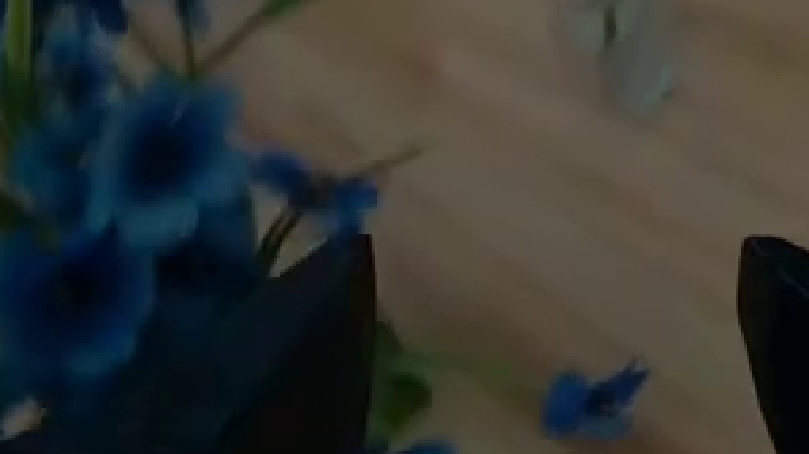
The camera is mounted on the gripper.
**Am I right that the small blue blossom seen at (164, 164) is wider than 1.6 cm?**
yes

